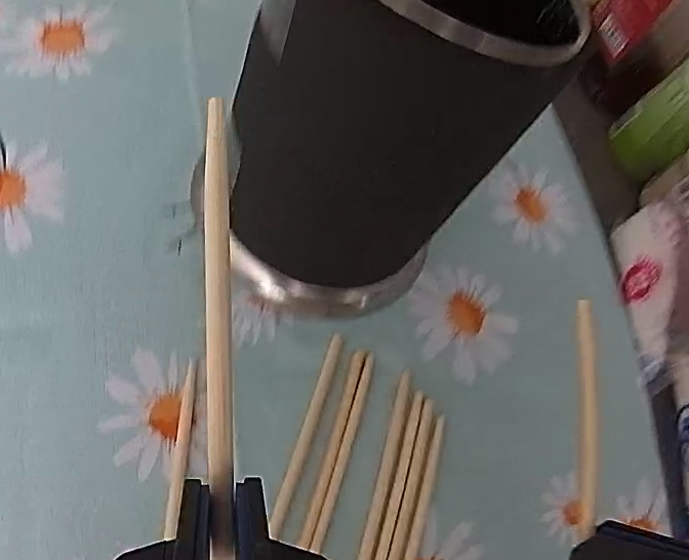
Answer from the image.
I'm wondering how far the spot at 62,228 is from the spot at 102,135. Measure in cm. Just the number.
5.7
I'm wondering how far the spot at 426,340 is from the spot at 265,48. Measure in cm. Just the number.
16.1
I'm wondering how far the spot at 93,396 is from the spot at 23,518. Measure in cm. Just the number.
5.8
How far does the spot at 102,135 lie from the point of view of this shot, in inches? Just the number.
11.6
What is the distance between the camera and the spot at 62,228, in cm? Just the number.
26.6
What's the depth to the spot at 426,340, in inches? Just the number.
12.1
